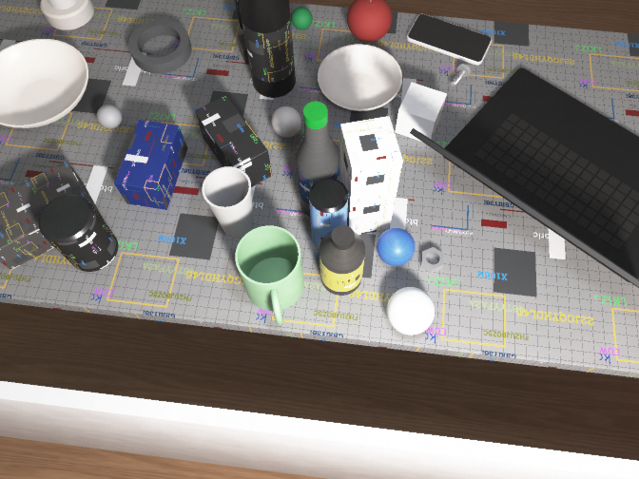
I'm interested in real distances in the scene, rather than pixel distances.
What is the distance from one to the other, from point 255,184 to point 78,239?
28.0 centimetres

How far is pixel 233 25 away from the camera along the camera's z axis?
1097mm

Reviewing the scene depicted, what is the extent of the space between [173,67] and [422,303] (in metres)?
0.616

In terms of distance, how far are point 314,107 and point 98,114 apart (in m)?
0.435

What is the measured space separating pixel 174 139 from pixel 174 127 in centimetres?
2.0

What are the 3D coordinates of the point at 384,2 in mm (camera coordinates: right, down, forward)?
(115, -416, 1024)

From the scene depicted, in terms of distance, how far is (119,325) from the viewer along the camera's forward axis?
150.1 centimetres

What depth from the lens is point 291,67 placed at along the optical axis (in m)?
0.982

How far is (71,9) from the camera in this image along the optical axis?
107.2 centimetres

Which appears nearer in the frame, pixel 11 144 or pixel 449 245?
pixel 449 245

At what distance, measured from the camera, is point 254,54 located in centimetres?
93.7

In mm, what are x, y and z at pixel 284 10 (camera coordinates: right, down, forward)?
(-51, -340, 870)

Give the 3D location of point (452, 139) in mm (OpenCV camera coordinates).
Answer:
(223, -169, 978)

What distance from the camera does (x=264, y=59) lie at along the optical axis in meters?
0.937

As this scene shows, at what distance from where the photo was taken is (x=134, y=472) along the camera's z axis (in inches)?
53.09

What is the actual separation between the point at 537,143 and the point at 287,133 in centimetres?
41.2

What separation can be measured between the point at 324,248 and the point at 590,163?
0.481 metres

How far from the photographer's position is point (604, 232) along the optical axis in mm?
884

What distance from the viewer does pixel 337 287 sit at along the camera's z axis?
2.736ft
